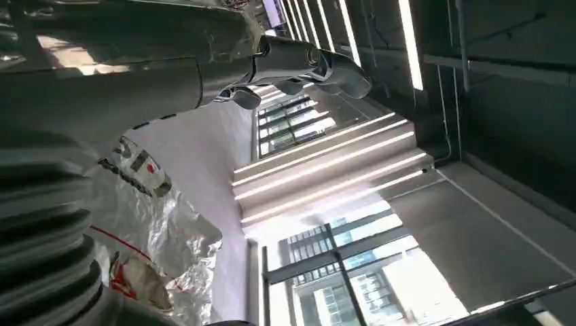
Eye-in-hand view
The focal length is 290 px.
I want to know how far point (107, 240) is from the camera. (Unit: cm)
Answer:
43.2
I want to know how far point (171, 306) is from the camera. (Unit: cm)
Answer:
47.9
I want to know how far point (157, 299) is from the camera. (Unit: cm)
Answer:
46.1
